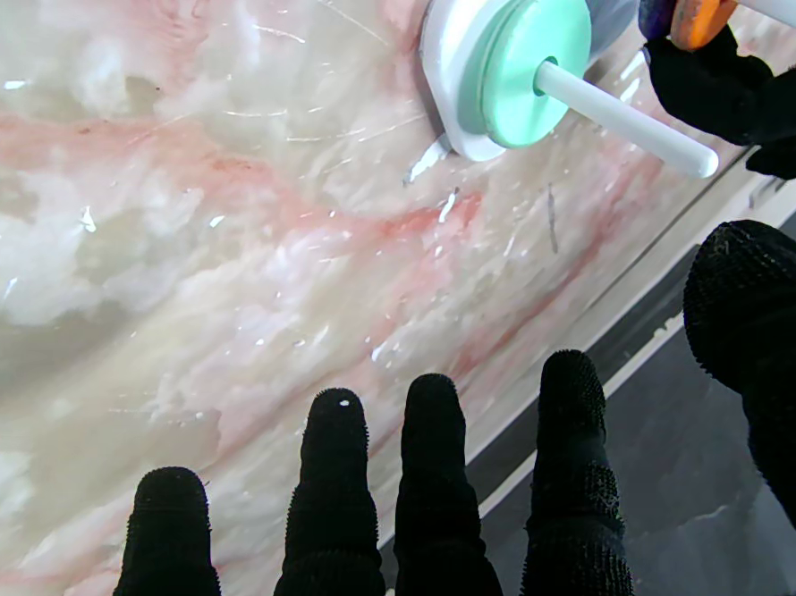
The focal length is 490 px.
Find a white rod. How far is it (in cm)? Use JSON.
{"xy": [664, 141], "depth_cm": 16.8}
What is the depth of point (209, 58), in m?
0.130
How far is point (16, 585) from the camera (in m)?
0.215
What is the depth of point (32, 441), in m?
0.171
